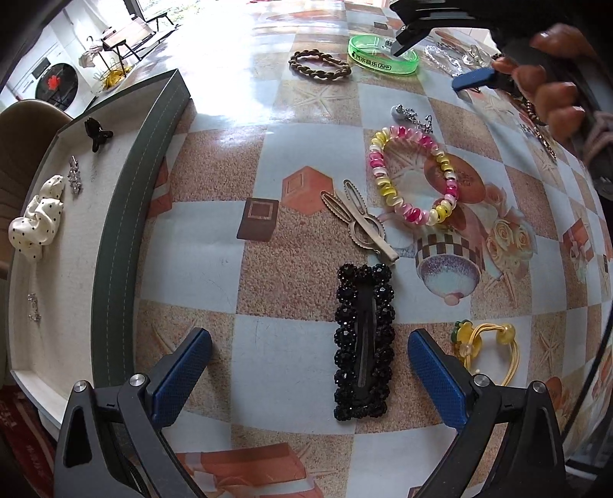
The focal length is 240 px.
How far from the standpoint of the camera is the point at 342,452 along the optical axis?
9.6 cm

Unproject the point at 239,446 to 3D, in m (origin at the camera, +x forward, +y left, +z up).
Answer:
(0.098, 0.039, -0.103)

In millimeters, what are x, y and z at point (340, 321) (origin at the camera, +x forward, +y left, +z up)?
(110, -15, -29)

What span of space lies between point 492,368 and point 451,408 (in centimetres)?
8.0

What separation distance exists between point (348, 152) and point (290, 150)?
3.7 cm

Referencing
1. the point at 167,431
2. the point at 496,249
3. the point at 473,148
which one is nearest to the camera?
the point at 167,431

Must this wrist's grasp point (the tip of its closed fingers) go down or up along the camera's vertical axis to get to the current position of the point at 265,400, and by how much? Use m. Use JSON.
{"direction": "down", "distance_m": 0.037}

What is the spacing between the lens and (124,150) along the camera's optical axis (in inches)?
5.62

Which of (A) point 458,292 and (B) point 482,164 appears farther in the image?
(B) point 482,164

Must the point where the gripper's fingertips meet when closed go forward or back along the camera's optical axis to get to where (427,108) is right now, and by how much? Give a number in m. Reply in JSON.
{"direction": "forward", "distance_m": 0.023}

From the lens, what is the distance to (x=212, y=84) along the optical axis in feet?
0.539

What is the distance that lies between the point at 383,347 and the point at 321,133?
0.137 meters

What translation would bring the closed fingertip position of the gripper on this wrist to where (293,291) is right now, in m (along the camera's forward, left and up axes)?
(-0.012, 0.008, 0.020)

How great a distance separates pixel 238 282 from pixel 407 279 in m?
0.090

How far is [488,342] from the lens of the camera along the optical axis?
4.26 inches

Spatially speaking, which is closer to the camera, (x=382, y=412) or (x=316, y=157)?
(x=382, y=412)

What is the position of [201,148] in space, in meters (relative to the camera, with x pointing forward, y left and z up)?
(0.143, 0.077, 0.081)

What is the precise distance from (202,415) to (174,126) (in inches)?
8.21

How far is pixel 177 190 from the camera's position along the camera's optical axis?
13.5 centimetres

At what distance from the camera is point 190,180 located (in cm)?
13.6

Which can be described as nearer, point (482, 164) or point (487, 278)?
point (487, 278)

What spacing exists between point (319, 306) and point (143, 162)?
145 mm

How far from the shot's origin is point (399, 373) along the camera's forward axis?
107 mm

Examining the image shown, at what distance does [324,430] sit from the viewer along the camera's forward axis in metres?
0.101

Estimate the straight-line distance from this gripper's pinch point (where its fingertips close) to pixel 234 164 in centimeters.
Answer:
10.9

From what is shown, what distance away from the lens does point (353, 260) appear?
0.122m

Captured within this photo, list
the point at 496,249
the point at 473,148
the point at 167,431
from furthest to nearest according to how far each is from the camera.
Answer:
the point at 473,148 → the point at 496,249 → the point at 167,431
